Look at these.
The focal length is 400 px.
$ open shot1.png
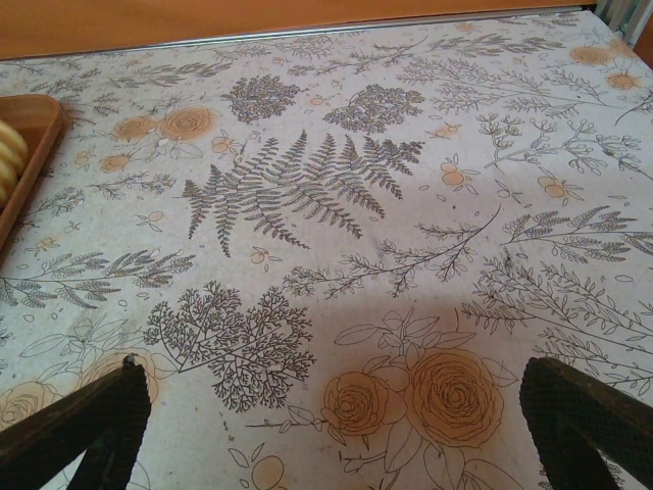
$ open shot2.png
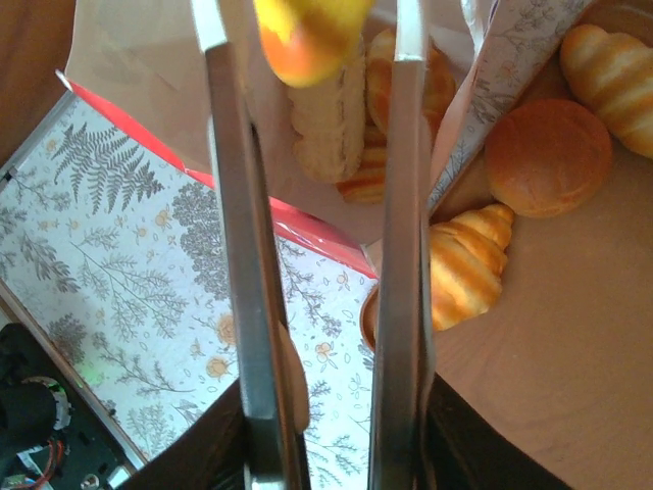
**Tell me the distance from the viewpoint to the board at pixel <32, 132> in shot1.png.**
around 287 mm

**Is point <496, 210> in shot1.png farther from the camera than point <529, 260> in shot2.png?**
no

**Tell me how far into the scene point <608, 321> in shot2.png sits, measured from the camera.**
around 307 mm

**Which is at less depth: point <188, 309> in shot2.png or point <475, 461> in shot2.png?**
point <475, 461> in shot2.png

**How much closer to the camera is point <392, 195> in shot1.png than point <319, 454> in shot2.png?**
110 mm

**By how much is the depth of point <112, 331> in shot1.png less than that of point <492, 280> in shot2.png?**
110 mm

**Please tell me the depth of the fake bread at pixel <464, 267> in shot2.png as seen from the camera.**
around 295 mm

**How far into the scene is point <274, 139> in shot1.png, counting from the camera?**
around 271 mm

